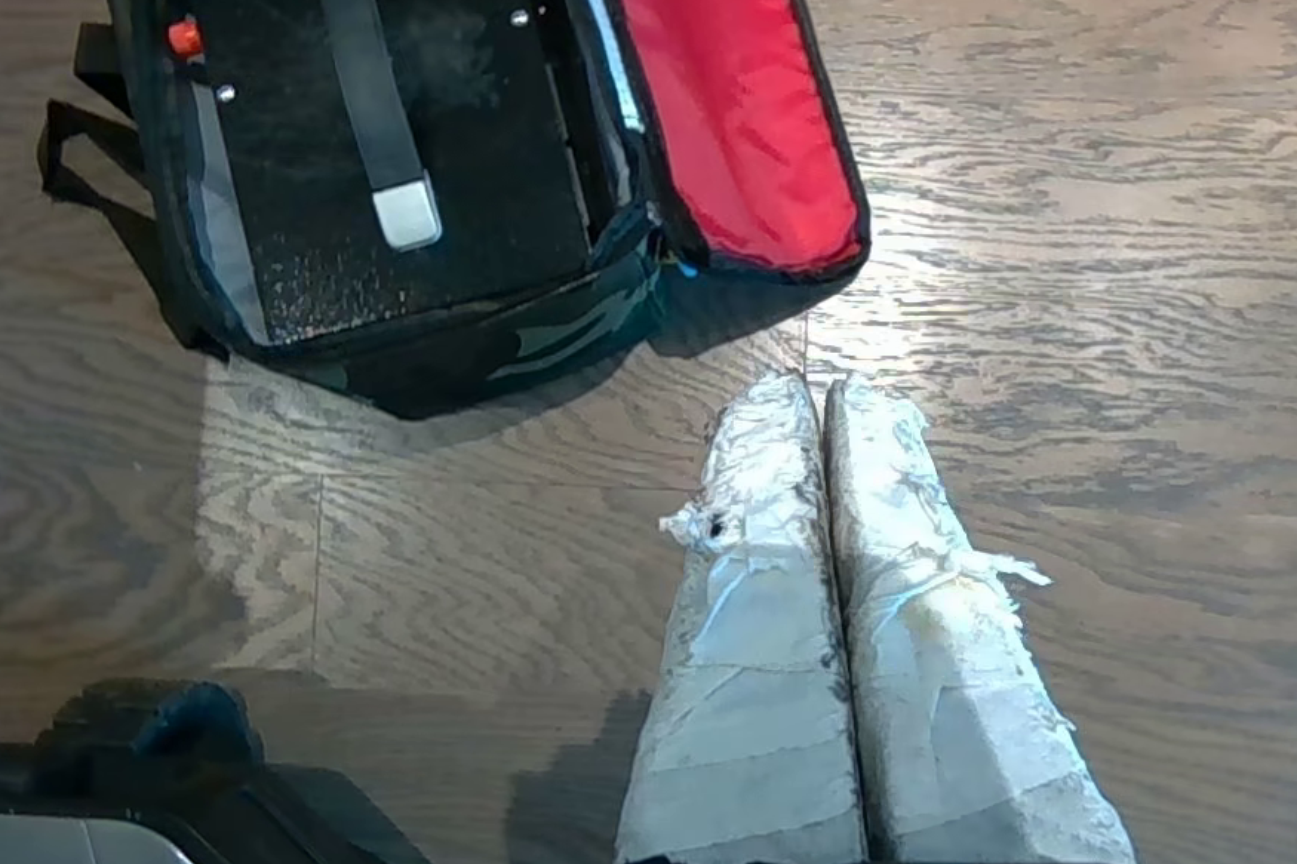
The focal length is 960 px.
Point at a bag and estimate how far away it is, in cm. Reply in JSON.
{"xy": [492, 337], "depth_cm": 46.7}
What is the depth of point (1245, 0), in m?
0.585
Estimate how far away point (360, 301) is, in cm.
43.3
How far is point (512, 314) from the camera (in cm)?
44.8
